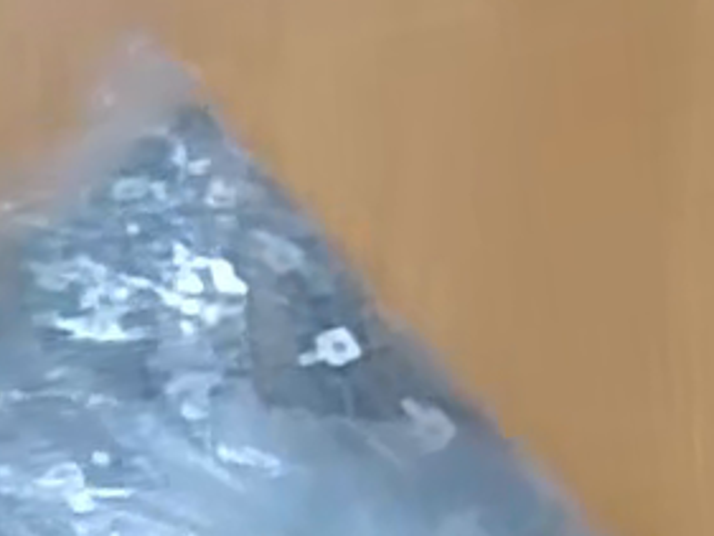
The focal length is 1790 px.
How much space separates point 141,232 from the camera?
456 mm

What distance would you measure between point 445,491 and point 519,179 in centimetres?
12.6

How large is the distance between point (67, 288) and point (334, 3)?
0.493ft

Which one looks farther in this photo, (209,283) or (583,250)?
(583,250)

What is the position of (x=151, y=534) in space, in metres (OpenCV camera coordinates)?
(-0.044, 0.057, 0.379)

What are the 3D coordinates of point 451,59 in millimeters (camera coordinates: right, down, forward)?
(28, -62, 539)

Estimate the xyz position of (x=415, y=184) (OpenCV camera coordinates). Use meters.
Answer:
(0.017, -0.025, 0.528)

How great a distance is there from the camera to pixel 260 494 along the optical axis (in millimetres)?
393

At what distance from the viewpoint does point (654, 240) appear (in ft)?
1.70

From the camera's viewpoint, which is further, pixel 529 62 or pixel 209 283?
pixel 529 62

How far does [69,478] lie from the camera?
38.1 cm

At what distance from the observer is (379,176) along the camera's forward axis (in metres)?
0.53

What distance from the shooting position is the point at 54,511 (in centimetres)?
37.5

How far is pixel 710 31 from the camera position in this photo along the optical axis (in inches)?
20.84

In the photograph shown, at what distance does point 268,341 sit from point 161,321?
1.09 inches

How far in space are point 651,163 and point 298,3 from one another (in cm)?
12.0

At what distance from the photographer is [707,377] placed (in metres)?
0.51

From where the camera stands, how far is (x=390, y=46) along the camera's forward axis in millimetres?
543

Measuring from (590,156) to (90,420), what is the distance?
19.3 centimetres

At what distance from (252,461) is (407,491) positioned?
4.2 cm
